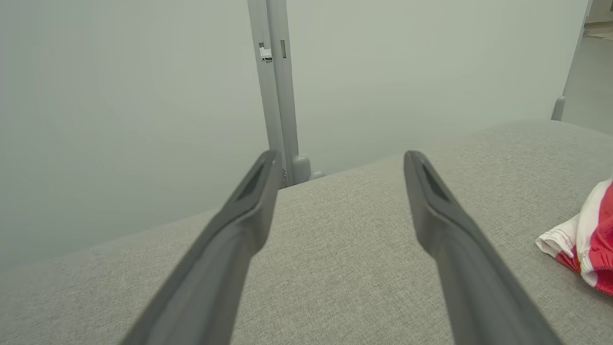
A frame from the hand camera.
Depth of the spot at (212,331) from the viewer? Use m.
0.062 m.

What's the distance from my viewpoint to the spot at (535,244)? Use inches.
That's 10.5 in.

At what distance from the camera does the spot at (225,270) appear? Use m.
Roughly 0.070 m from the viewpoint.

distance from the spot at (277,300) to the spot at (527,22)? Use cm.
Best guess: 96.9 cm.

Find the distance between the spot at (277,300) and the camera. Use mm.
247 mm or so.

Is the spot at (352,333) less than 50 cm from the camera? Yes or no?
yes

